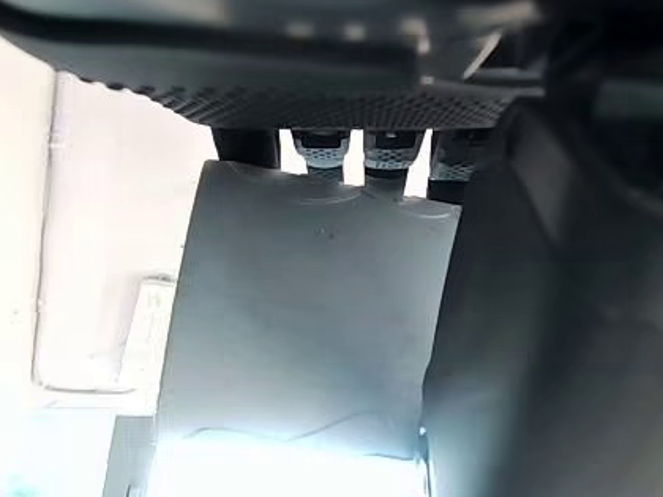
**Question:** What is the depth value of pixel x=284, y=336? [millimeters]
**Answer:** 103

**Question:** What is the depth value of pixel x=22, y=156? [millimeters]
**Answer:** 624

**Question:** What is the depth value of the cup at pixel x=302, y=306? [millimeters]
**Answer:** 104

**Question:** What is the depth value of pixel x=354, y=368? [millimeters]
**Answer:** 102

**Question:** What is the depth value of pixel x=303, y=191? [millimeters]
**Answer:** 112

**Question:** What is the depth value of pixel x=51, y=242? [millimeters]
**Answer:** 775

